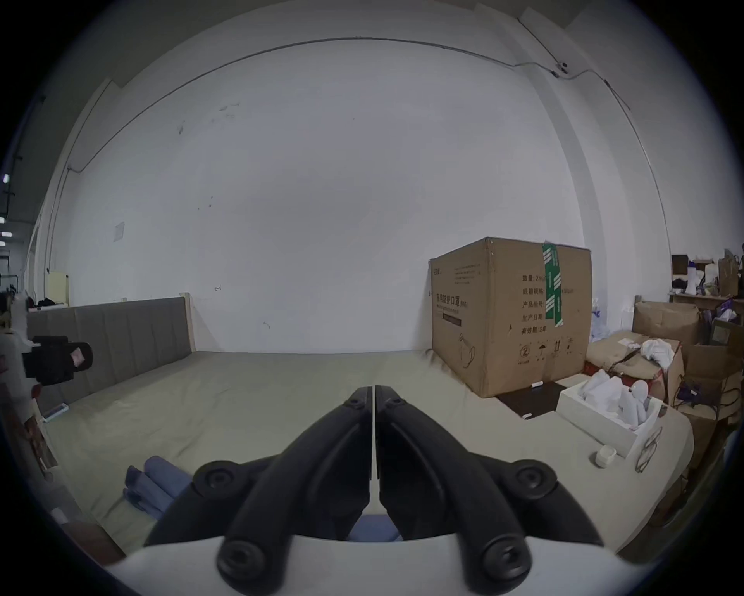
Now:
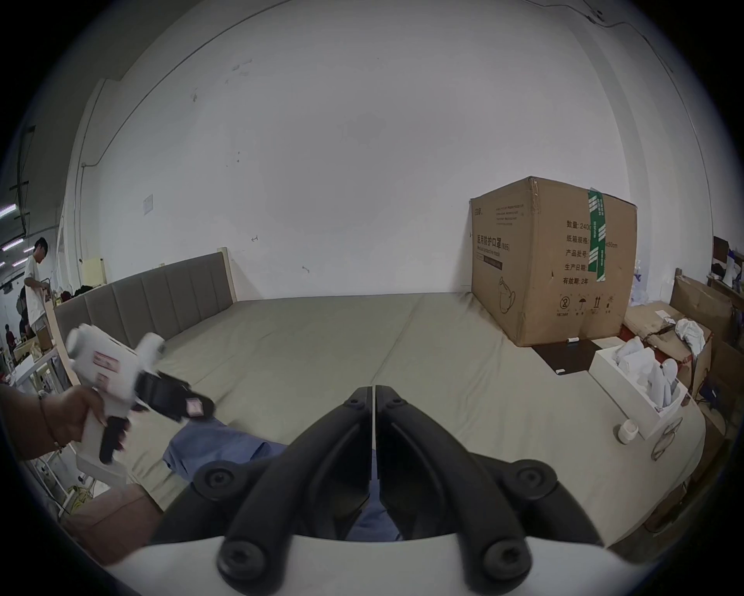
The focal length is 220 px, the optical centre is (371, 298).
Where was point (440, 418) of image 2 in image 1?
hidden
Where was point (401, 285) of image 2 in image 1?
[362, 343]
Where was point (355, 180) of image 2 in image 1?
[320, 238]
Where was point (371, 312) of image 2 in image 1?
[332, 372]
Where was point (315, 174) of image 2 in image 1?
[283, 229]
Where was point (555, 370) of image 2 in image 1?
[521, 416]
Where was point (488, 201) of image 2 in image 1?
[447, 262]
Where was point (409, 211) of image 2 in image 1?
[371, 271]
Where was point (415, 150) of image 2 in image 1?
[379, 212]
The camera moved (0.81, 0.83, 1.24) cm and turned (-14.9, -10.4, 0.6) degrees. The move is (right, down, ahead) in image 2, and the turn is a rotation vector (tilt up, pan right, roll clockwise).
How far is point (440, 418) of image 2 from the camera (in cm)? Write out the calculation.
Match in image 1: hidden, so can't triangulate
Depth: about 37.0 cm
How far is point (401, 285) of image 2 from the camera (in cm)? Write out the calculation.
Match in image 1: (362, 343)
Lens distortion: small
Without the rotation = (362, 343) rotated by (14.9, 10.4, -0.6) degrees = (402, 285)
Shift in x = 402 - 401 = 1 px, too small to triangulate
Depth: about 119.2 cm
